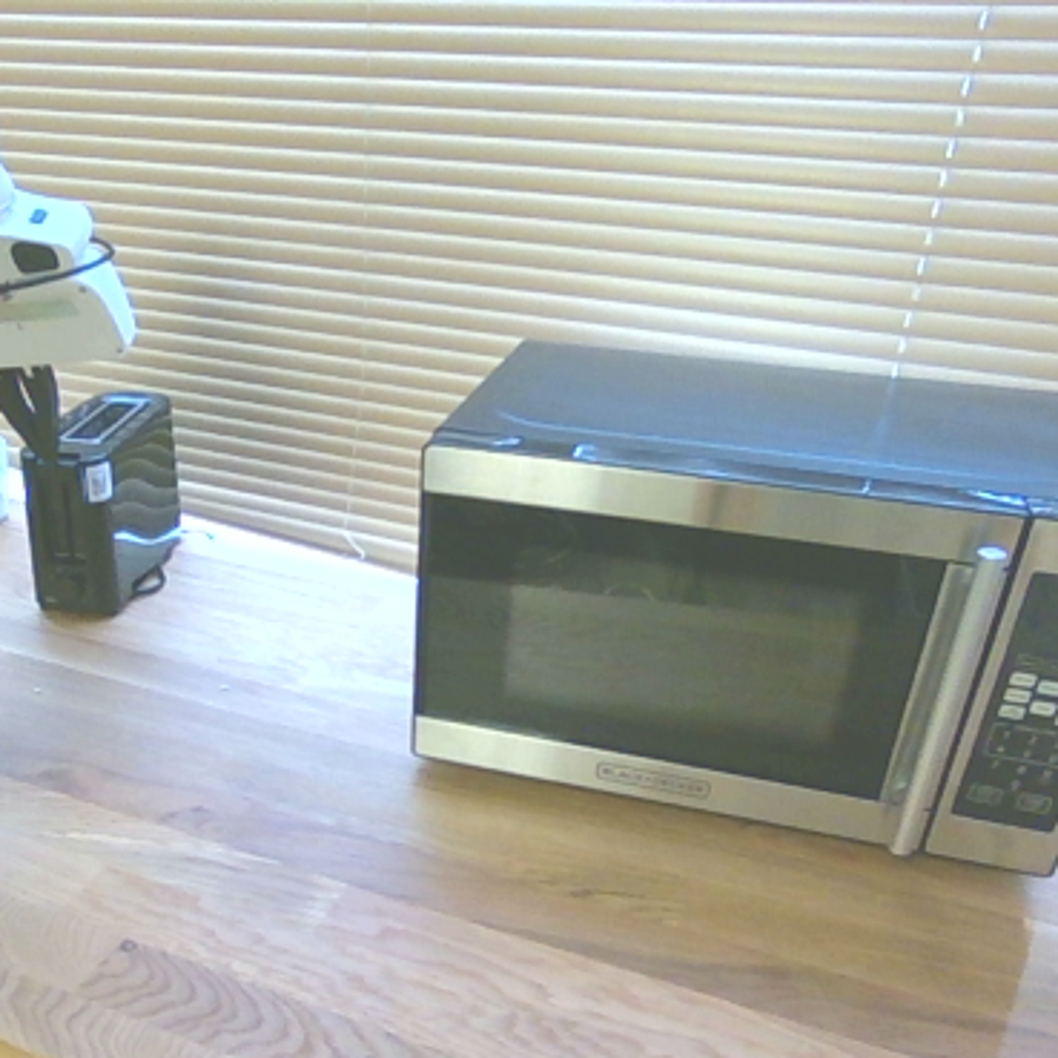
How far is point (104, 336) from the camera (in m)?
0.842
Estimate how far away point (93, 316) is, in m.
0.831
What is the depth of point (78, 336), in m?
0.844
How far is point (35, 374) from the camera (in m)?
0.879
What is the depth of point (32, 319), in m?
0.836
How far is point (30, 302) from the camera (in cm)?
82.8
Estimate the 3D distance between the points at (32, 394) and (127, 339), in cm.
10.2
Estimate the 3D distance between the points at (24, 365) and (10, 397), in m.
0.034
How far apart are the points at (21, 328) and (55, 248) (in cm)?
8.5
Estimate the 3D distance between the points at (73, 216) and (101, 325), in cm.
7.6
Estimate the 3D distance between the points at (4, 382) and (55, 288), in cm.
10.7
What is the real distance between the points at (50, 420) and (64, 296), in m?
0.116
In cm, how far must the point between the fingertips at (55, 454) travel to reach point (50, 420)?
4.4
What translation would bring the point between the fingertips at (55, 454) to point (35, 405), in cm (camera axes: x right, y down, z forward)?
-0.3, -2.9, -4.9
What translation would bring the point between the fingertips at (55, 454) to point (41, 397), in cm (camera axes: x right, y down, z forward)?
0.4, -3.4, -5.5
